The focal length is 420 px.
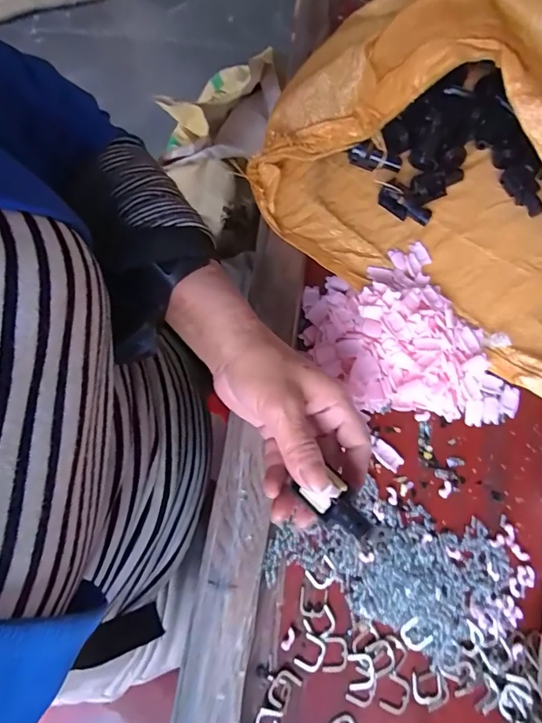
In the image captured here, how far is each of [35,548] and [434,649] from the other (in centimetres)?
25.2

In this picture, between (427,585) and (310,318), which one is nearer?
(427,585)

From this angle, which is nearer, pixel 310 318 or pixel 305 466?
pixel 305 466

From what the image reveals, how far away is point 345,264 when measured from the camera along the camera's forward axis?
35.8cm

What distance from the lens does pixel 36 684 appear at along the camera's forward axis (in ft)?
0.617

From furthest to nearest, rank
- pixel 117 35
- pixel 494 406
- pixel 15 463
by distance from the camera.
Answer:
1. pixel 117 35
2. pixel 494 406
3. pixel 15 463

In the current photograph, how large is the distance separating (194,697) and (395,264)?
340mm

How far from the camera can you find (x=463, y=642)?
0.279m

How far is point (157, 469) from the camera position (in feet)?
1.052

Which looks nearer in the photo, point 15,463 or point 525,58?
point 15,463

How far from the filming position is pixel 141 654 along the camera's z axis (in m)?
0.377

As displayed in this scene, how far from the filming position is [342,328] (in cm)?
33.7

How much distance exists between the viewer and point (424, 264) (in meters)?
0.361

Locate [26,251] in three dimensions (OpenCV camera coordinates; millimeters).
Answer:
(-98, -48, 192)

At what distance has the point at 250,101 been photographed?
1.079 metres

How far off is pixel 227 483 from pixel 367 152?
32.0cm

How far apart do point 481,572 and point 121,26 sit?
198.1 centimetres

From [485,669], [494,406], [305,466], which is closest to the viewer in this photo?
[305,466]

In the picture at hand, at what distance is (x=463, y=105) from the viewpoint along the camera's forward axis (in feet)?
1.244

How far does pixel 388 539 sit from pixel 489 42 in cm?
40.4

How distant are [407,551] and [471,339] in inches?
6.80

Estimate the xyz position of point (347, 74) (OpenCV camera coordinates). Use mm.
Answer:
(71, -254, 343)

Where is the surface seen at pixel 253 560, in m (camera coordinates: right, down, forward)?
(-0.006, 0.130, 0.298)
